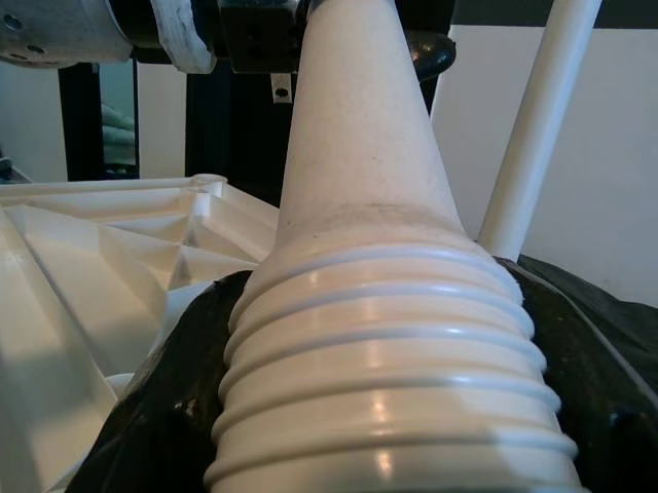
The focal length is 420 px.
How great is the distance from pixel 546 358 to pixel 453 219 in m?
0.03

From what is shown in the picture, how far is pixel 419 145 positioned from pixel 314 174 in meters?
0.02

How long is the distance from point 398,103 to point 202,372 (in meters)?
0.06

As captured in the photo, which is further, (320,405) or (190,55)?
(190,55)

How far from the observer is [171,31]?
0.493ft

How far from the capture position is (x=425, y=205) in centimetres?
6.4

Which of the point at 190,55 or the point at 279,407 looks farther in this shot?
the point at 190,55

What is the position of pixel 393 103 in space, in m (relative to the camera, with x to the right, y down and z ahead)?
(0.012, -0.026, 0.078)

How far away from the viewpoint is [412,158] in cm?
7.0

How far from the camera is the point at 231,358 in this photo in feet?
0.20

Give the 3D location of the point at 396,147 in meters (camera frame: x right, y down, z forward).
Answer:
(0.011, -0.016, 0.070)

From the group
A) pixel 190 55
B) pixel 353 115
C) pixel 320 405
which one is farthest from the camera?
pixel 190 55

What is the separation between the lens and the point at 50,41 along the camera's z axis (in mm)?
162

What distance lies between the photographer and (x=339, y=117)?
0.07m

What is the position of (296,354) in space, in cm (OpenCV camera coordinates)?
(-0.4, 1.5, 5.6)

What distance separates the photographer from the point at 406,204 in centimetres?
6.3

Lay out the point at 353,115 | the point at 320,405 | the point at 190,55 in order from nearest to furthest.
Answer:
1. the point at 320,405
2. the point at 353,115
3. the point at 190,55

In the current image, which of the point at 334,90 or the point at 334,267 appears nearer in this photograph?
the point at 334,267

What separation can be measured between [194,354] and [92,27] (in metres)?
0.15

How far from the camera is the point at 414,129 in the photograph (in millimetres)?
76

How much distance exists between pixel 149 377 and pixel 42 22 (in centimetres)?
16.0

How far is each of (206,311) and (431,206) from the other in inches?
1.61

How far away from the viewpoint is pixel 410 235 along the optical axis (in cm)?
5.7
